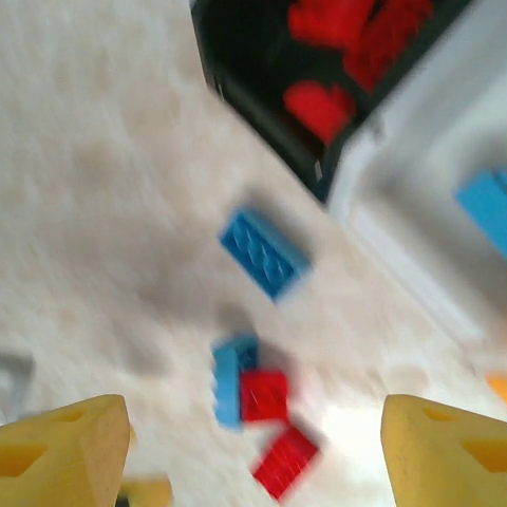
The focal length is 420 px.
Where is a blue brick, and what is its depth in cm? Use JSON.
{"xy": [504, 211], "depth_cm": 19.4}
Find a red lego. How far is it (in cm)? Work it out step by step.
Position in the image: (293, 451)
Edge pixels: (264, 486), (305, 436)
Span in pixels = √((305 - 264)² + (486 - 436)²) = 65 px
Actual span ≈ 5.0 cm
Depth = focal length × actual span / span in pixels = 420 × 5.0 / 65 = 32.3 cm
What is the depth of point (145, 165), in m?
0.361
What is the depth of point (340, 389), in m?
0.289
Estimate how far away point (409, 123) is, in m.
0.179
